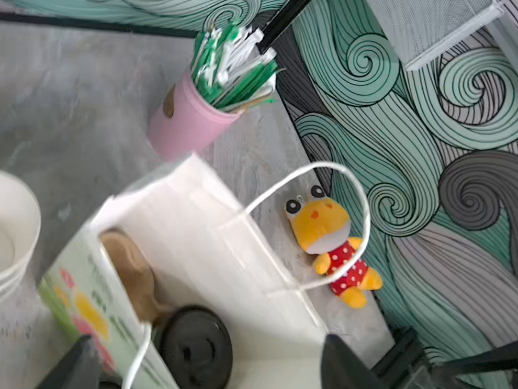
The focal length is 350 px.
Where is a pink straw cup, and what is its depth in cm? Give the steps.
Pixel: (187, 122)
Edge pixels: (162, 104), (211, 142)
Apparent span = √((211 − 162)² + (142 − 104)²) = 62 px
Actual span ≈ 9.6 cm
Distance = focal length × actual span / apparent span = 350 × 9.6 / 62 = 54.2 cm
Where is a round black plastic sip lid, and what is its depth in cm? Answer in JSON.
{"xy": [194, 340], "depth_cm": 34.4}
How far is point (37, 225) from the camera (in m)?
0.29
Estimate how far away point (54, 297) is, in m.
0.38
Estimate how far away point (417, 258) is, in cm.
74.5
